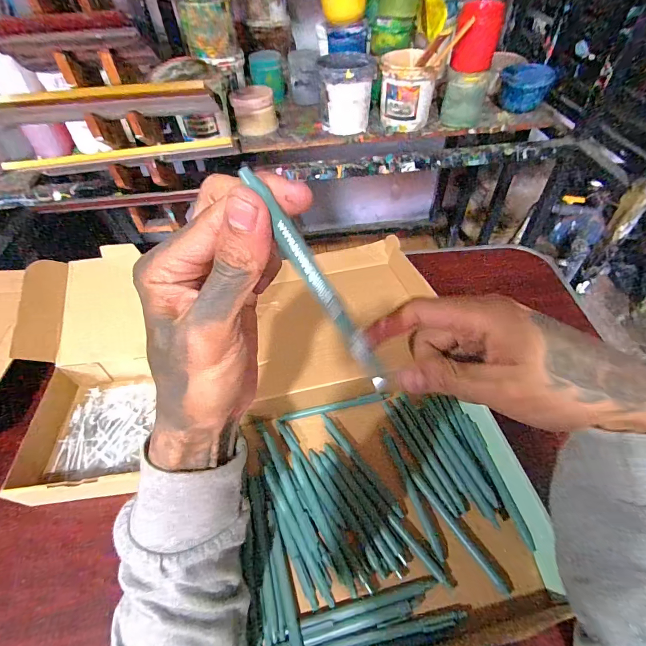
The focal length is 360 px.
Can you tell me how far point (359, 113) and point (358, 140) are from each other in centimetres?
5.1

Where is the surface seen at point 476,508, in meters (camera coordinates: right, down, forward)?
(0.163, 0.197, 0.378)

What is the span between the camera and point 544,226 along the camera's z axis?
124.2cm

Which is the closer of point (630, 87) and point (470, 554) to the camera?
point (470, 554)

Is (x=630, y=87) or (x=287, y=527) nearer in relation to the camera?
(x=287, y=527)

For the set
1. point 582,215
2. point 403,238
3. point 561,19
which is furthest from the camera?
point 403,238

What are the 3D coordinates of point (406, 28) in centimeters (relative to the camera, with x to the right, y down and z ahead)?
(18.5, -65.7, 79.6)

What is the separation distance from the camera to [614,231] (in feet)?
2.232

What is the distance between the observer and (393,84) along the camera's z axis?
725 millimetres

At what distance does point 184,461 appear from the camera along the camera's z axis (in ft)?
0.619

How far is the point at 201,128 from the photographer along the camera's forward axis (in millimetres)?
746

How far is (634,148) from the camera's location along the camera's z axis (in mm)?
625

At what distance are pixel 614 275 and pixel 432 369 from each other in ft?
4.292

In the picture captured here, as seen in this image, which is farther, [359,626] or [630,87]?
[630,87]

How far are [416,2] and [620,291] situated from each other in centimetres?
104.4

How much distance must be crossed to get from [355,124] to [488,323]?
2.328 ft

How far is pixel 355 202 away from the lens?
1.671m

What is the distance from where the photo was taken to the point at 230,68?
2.557 feet

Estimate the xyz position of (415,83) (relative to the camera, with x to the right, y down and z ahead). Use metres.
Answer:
(0.184, -0.478, 0.710)

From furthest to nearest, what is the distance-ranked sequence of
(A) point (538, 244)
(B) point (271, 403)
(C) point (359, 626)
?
(A) point (538, 244), (B) point (271, 403), (C) point (359, 626)

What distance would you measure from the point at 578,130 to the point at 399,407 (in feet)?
2.424

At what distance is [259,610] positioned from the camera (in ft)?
1.088

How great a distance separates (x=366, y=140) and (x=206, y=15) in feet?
1.288
